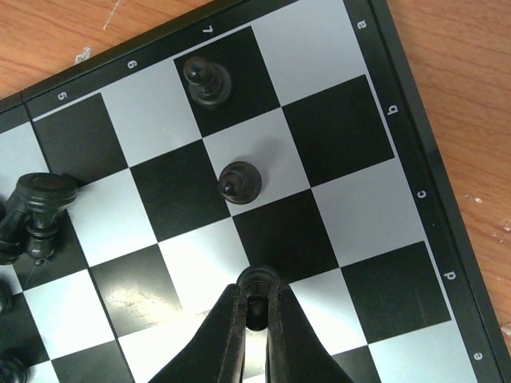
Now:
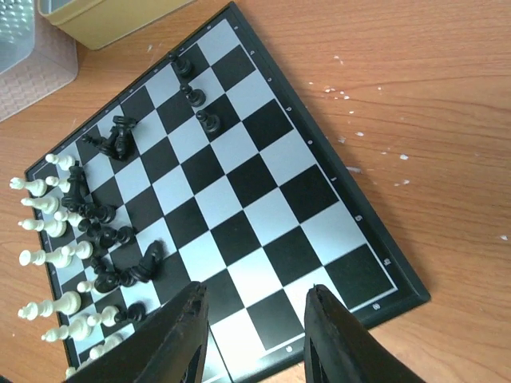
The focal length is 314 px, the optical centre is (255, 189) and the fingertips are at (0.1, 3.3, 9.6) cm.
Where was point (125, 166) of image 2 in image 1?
[50, 280]
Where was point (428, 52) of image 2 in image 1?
out of view
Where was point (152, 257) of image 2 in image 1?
out of view
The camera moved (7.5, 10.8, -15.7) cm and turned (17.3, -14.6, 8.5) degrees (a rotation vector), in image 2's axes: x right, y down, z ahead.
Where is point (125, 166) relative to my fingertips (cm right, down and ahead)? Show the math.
Same point in image 1: (50, 280)
Lens distortion: small
With the camera's turn undone = (50, 280) rotated by (-17.3, 14.6, -8.5) degrees = (151, 403)
Shift in y = 403 - 166 = 237 px
Pixels from centre = 403 - 189 = 214 px
Depth = (focal length · move down - pixels from centre · move ahead) / shift = (314 · 10.8 - 214 · (-15.7)) / 237 = (3391.2 - (-3359.8)) / 237 = 6751 / 237 = 28.5 cm
Right of the camera = (x - centre x) · depth / focal length = (125 - 255) · 28.5 / 314 = -11.8 cm
Down from the camera = (y - centre y) · depth / focal length = (166 - 189) · 28.5 / 314 = -2.1 cm
Offset = (right, down, depth) - fingertips = (-11.8, -2.1, 28.5) - (0.1, 3.3, 9.6) = (-11.9, -5.4, 18.9) cm
Between the fingers? no
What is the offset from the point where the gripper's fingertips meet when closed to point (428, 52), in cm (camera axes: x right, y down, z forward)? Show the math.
Same point in image 1: out of view, so can't triangulate
Depth ≈ 22.2 cm
Right of the camera ≈ 12.4 cm
Down from the camera ≈ -9.9 cm
Offset = (right, down, depth) - fingertips = (12.4, -9.9, 22.2) - (0.1, 3.3, 9.6) = (12.3, -13.2, 12.6) cm
Between the fingers? no
